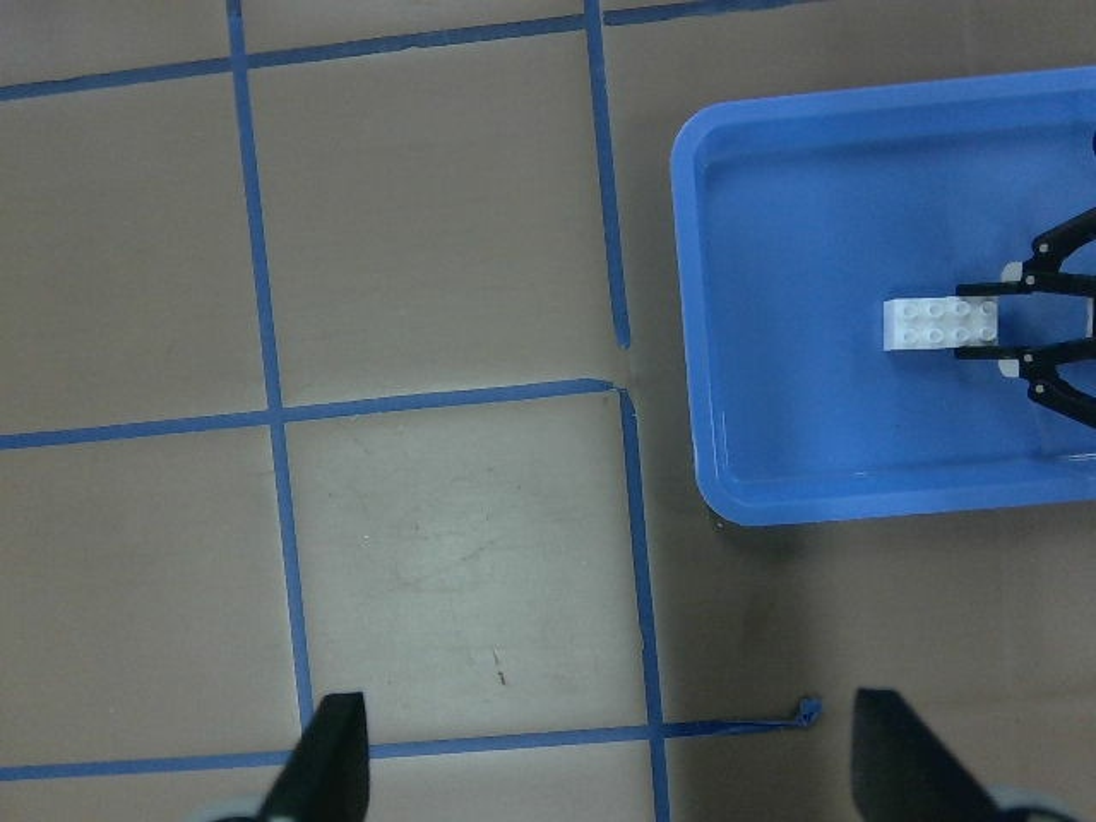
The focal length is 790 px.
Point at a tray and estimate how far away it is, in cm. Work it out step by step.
Pixel: (857, 497)
Edge pixels: (880, 88), (913, 513)
Span in pixels = √((913 − 880)² + (513 − 88)²) = 426 px
Actual span ≈ 26.3 cm
Depth = focal length × actual span / span in pixels = 790 × 26.3 / 426 = 48.8 cm
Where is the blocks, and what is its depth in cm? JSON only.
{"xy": [939, 321], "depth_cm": 50.1}
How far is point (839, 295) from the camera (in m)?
0.523
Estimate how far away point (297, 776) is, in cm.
11.5
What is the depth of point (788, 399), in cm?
52.7
